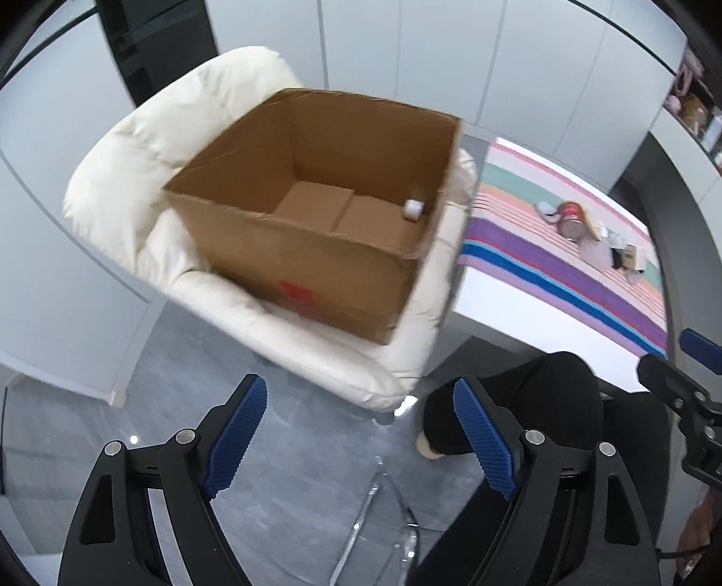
Comparing the spot at (346, 389) with the spot at (339, 307), the nearer to the camera is the spot at (346, 389).
The distance from the camera to the spot at (469, 485) is 0.65 m.
The z-distance from the camera to the spot at (299, 125) is 0.44 m.
The distance from the camera to the spot at (240, 414) is 0.08 m.
The photo places the spot at (322, 309) at a depth of 0.37 m.
From where the picture was taken, the spot at (466, 199) is about 0.54 m away.
A string stretched from the spot at (469, 485) to the spot at (299, 125) would measure 1.00 m.
